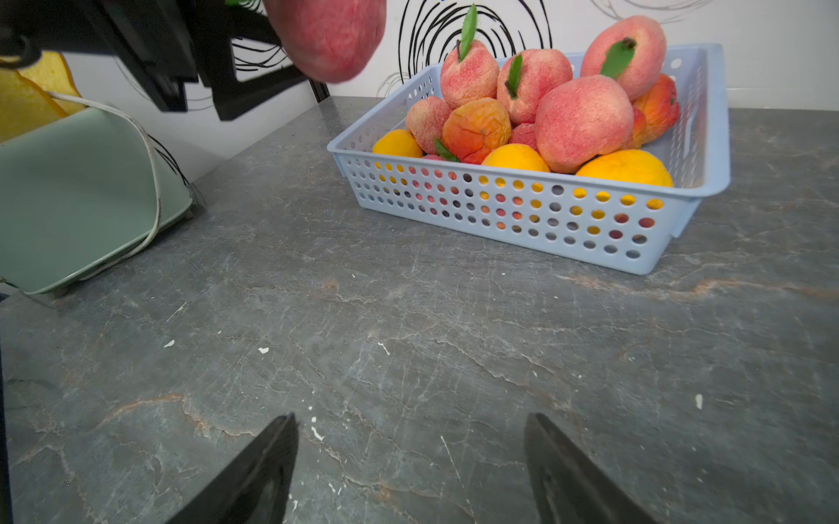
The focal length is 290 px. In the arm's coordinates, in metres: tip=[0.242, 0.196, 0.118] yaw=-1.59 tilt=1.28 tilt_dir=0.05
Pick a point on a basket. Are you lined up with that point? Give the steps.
Basket: at (610, 224)
Where the gripper would land if it went straight down: (457, 499)
Offset right in the picture ≈ 0.135 m
Offset up in the picture ≈ 0.141 m
Picture right, in the arm's axes = (cos(yaw), sin(yaw)) = (cos(-1.59), sin(-1.59)) = (-0.019, -1.000)
Picture up, in the arm's axes = (-sin(yaw), cos(yaw)) = (1.000, -0.019)
Move = offset right × picture right + offset up × picture up = 0.135 × (-0.019, -1.000) + 0.141 × (1.000, -0.019) = (0.138, -0.138) m
Target = tip + move = (0.242, 0.196) + (0.138, -0.138) = (0.380, 0.058) m
Distance to move = √(0.138² + (-0.138)²) = 0.195 m
Lined up (within 0.02 m)? 0.195 ≥ 0.02, so no
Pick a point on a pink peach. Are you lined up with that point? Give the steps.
Pink peach: at (546, 66)
Where the gripper would land if it went straight down: (457, 499)
Offset right in the picture ≈ 0.135 m
Offset up in the picture ≈ 0.297 m
Picture right, in the arm's axes = (cos(yaw), sin(yaw)) = (cos(-1.59), sin(-1.59)) = (-0.019, -1.000)
Picture up, in the arm's axes = (-sin(yaw), cos(yaw)) = (1.000, -0.019)
Move = offset right × picture right + offset up × picture up = 0.135 × (-0.019, -1.000) + 0.297 × (1.000, -0.019) = (0.294, -0.141) m
Target = tip + move = (0.242, 0.196) + (0.294, -0.141) = (0.536, 0.055) m
Distance to move = √(0.294² + (-0.141)²) = 0.326 m
Lined up (within 0.02 m)? 0.326 ≥ 0.02, so no
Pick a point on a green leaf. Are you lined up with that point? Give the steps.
Green leaf: at (622, 51)
Where the gripper would land if it went straight down: (457, 499)
Offset right in the picture ≈ 0.191 m
Offset up in the picture ≈ 0.273 m
Picture right, in the arm's axes = (cos(yaw), sin(yaw)) = (cos(-1.59), sin(-1.59)) = (-0.019, -1.000)
Picture up, in the arm's axes = (-sin(yaw), cos(yaw)) = (1.000, -0.019)
Move = offset right × picture right + offset up × picture up = 0.191 × (-0.019, -1.000) + 0.273 × (1.000, -0.019) = (0.269, -0.196) m
Target = tip + move = (0.242, 0.196) + (0.269, -0.196) = (0.511, 0.000) m
Distance to move = √(0.269² + (-0.196)²) = 0.333 m
Lined up (within 0.02 m)? 0.333 ≥ 0.02, so no
